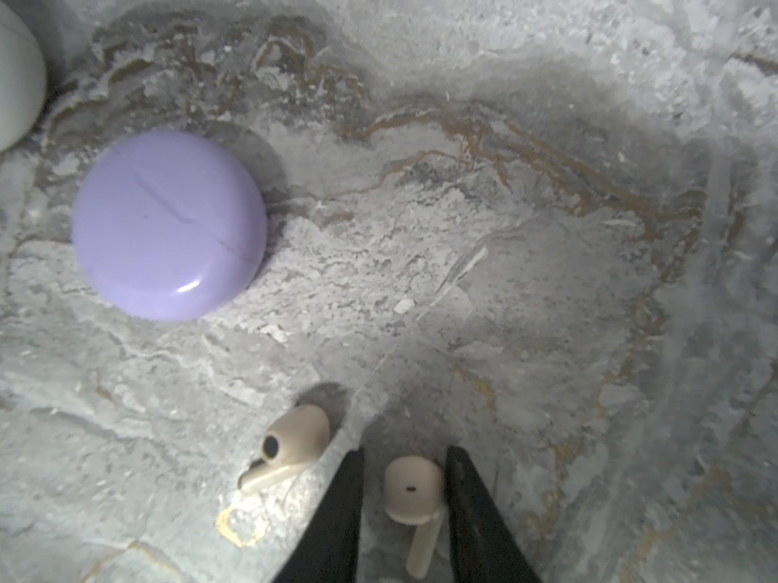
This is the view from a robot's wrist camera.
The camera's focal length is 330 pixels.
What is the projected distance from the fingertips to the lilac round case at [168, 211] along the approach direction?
2.4 cm

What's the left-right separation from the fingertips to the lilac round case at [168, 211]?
left by 6.1 cm

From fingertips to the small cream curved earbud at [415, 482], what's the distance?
0.6 cm

